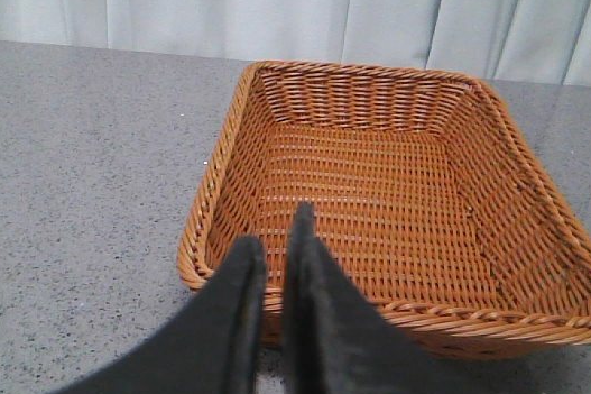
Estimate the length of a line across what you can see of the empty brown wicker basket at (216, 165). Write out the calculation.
Actual size ≈ 24.3 cm
Edges: (197, 194), (580, 223)
Size in pixels = √((580 − 197)² + (223 − 194)²) = 384 px
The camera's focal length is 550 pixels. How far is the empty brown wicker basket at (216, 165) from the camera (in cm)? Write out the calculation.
Depth = focal length × actual size / size in pixels = 550 × 24.3 / 384 = 34.8 cm
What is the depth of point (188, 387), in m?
0.059
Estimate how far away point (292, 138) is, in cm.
54.8
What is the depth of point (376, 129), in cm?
57.2
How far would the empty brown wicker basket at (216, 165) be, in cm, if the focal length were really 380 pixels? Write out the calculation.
Depth = focal length × actual size / size in pixels = 380 × 24.3 / 384 = 24.0 cm
